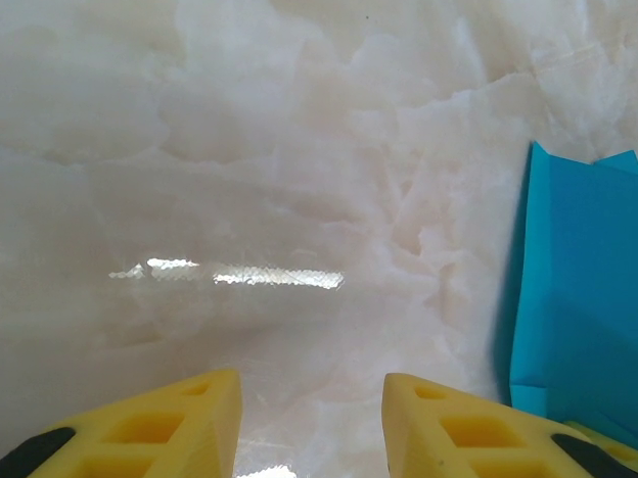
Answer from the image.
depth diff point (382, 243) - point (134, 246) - 3.8 cm
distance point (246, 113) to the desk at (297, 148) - 1.6 cm
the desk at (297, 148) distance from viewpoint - 11.1 cm
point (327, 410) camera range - 11.9 cm
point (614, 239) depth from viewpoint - 17.0 cm
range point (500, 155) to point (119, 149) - 13.5 cm
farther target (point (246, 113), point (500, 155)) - point (500, 155)
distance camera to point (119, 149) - 8.8 cm
